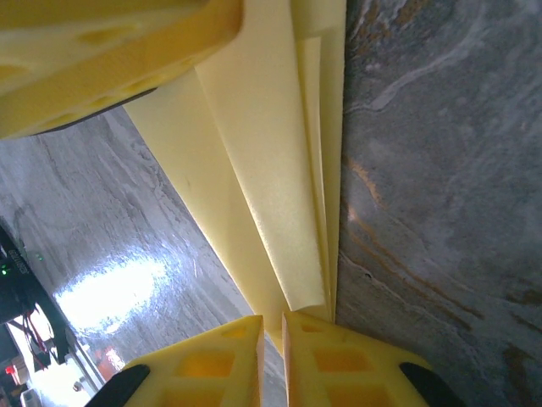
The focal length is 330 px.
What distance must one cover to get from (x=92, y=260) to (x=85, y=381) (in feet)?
0.66

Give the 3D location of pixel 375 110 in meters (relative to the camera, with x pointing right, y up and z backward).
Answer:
(0.019, 0.018, -0.062)

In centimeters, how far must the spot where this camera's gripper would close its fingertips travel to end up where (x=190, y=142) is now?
6.0

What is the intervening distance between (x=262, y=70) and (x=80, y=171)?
13.8 cm

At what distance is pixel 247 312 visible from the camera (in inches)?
4.22

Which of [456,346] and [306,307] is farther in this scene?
[306,307]

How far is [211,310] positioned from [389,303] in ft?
0.24

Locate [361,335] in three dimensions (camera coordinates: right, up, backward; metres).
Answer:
(0.020, -0.030, -0.075)

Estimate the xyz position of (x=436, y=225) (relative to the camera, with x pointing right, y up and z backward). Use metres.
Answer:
(0.030, -0.004, -0.060)

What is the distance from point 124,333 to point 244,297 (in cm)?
13.0

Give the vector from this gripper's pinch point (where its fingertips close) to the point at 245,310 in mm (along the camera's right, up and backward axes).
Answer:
(-10, 1, -15)

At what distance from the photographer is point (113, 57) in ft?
0.20

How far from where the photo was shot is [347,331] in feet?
0.25

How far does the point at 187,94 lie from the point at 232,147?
0.02m

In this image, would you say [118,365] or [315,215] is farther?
[118,365]

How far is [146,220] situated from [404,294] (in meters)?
0.10

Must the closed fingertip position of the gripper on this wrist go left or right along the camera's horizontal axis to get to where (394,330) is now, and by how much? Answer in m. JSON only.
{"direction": "right", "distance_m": 0.026}

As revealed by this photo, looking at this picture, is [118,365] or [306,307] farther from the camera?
[118,365]

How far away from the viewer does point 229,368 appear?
67mm

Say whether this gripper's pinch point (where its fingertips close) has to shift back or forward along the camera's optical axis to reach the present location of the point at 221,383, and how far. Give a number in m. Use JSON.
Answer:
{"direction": "back", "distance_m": 0.035}

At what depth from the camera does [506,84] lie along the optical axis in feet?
0.16

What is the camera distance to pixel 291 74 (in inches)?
2.73

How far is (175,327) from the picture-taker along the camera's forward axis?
14.7cm

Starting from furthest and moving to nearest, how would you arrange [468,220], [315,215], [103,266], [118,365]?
[118,365] > [103,266] > [315,215] > [468,220]

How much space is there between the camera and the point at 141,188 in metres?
0.13

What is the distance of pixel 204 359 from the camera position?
71 millimetres

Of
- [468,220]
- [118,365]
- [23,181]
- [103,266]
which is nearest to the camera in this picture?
[468,220]
